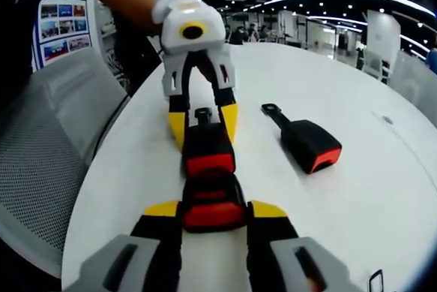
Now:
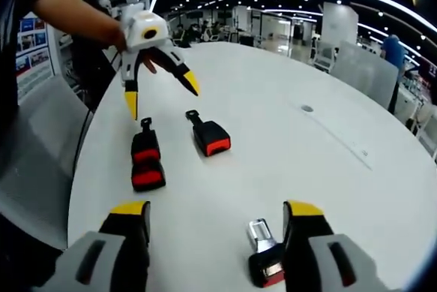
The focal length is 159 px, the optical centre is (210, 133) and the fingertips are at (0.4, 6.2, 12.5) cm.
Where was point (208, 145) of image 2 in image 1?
[318, 156]
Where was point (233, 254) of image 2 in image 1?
out of view
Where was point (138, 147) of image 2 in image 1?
[195, 148]
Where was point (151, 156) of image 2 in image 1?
[220, 167]
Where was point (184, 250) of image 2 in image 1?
out of view
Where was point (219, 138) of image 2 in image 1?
[329, 147]
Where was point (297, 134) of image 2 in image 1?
[390, 150]
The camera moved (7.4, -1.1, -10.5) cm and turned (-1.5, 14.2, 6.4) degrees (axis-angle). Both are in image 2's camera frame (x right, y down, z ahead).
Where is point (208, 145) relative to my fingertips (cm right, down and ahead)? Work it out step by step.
In image 1: (318, 156)
Lens distortion: too large to triangulate
Depth ≈ 25.3 cm
Right of the camera = (x − centre x) × depth / focal length = (208 − 210) × 25.3 / 159 = -0.3 cm
Down from the camera = (y − centre y) × depth / focal length = (145 − 133) × 25.3 / 159 = 1.9 cm
Offset = (right, down, depth) − fingertips = (-0.3, 1.9, 25.3) − (0.4, 6.2, 12.5) = (-0.7, -4.3, 12.8) cm
Between the fingers? no
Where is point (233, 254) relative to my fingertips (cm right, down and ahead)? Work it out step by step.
In image 1: out of view, so can't triangulate
Depth ≈ 14.2 cm
Right of the camera ≈ 2.7 cm
Down from the camera ≈ 14.1 cm
Offset = (right, down, depth) − fingertips = (2.7, 14.1, 14.2) − (0.4, 6.2, 12.5) = (2.3, 7.9, 1.7) cm
Between the fingers? no
